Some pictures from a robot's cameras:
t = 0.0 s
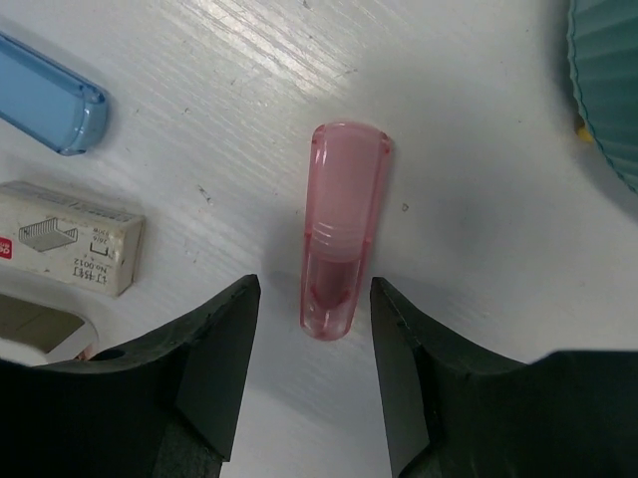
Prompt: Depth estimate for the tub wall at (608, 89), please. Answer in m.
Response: 0.099m

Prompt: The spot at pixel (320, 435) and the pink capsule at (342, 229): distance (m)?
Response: 0.104m

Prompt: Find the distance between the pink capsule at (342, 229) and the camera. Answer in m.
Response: 0.147m

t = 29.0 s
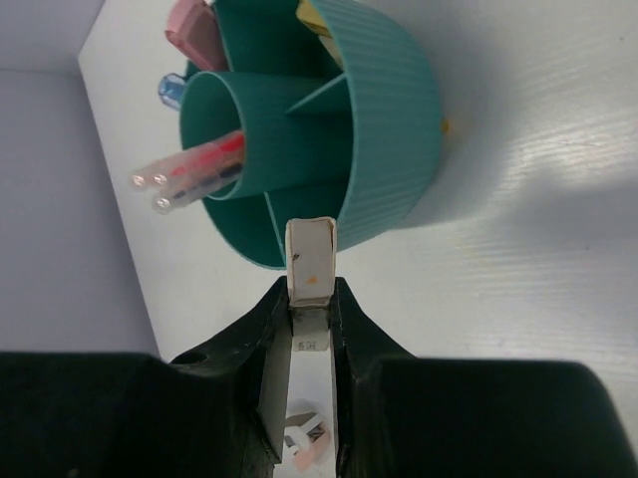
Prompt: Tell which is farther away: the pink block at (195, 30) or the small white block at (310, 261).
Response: The pink block

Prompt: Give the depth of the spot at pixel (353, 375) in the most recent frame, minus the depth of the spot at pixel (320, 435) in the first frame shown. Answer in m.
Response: -0.143m

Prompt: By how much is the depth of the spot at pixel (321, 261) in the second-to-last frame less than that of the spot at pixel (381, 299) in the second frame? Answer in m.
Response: 0.145m

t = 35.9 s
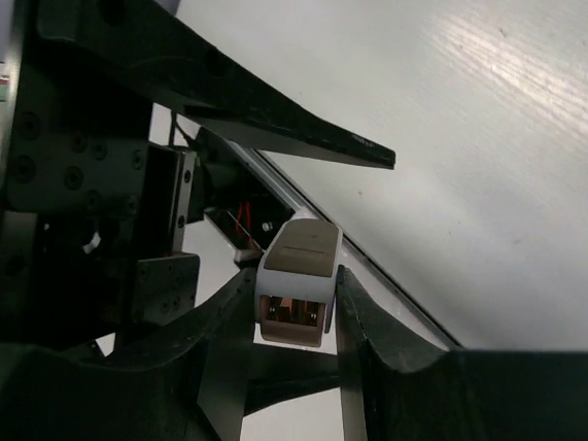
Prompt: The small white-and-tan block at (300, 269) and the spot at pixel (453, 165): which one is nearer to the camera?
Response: The small white-and-tan block at (300, 269)

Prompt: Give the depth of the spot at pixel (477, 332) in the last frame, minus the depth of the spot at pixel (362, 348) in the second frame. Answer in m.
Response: 0.288m

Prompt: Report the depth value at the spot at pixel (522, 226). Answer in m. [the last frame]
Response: 0.335m

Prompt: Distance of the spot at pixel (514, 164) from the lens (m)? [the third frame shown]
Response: 0.335m

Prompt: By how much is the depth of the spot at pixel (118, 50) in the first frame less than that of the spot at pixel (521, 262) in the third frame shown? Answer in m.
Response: 0.201m

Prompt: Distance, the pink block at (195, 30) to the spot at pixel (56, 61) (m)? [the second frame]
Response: 0.618m

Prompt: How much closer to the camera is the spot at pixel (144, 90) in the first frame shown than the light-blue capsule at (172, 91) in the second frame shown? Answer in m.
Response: 0.091m

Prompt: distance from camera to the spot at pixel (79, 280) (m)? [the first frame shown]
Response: 0.149m

